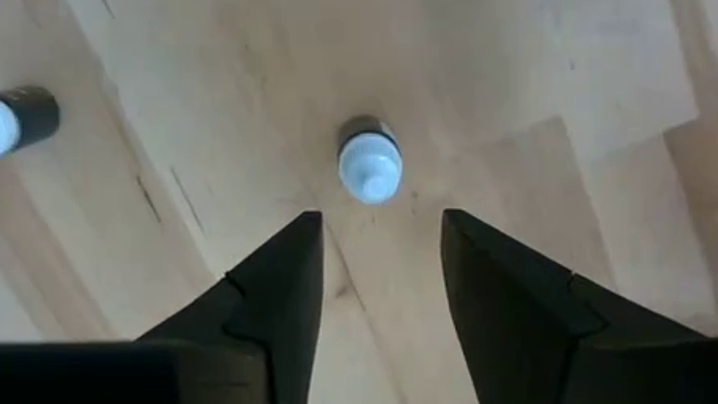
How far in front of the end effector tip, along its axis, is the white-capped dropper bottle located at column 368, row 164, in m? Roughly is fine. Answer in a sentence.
For the fingertips to be even with the white-capped dropper bottle located at column 368, row 164, the arm must advance 0.03 meters.

